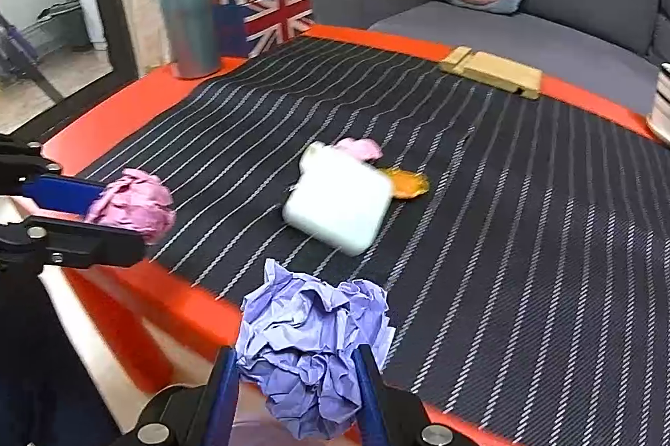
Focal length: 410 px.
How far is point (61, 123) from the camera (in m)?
1.356
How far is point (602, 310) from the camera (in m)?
0.205
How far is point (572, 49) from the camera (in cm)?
65.2
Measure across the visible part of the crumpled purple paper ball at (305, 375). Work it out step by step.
Real size ≈ 4.8 cm
Opposite edges: (292, 434), (326, 282)
Apparent size = √((326 - 292)² + (434 - 282)²) = 156 px
